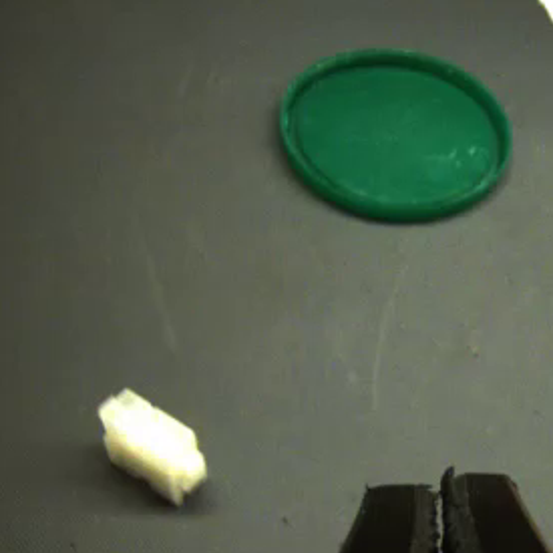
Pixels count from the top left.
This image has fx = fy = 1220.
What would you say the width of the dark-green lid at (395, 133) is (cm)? 7.7
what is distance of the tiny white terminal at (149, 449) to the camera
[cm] 30.4
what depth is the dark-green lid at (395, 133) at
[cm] 42.1
